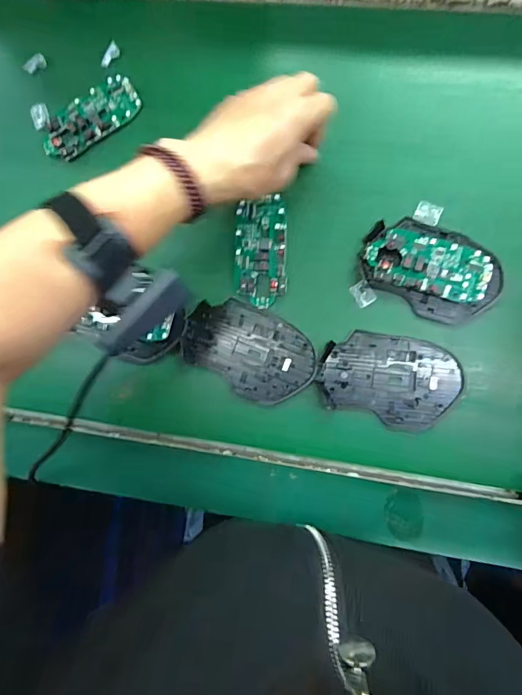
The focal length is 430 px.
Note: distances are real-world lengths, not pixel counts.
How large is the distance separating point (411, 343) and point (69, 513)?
21.74 inches

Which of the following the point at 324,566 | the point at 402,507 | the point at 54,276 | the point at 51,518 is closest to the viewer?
the point at 324,566

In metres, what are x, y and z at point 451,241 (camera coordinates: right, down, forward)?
(0.158, -0.088, 0.353)

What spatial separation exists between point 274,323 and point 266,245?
69 millimetres

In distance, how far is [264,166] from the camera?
0.967ft

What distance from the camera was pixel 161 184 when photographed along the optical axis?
0.268m

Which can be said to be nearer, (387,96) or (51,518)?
(387,96)

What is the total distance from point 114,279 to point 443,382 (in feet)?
0.868

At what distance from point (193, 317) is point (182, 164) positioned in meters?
0.136

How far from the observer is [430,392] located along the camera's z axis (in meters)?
0.349

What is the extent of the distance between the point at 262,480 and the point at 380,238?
0.743ft

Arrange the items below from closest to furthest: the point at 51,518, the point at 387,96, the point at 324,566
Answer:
the point at 324,566
the point at 387,96
the point at 51,518

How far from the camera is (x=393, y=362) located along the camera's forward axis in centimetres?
35.6

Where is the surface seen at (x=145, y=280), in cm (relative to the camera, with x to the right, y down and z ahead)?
(-7.8, -4.5, 28.8)

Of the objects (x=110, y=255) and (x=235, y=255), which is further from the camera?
(x=235, y=255)

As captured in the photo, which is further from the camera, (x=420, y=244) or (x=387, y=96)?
(x=387, y=96)

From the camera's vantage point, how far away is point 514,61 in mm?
360

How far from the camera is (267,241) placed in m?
0.372

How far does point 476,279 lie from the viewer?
347 millimetres

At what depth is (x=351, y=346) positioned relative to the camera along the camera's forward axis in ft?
1.184

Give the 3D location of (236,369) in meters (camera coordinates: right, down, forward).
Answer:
(-0.021, 0.019, 0.369)

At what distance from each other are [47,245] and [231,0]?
1.006ft

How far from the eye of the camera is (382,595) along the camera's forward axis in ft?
0.800
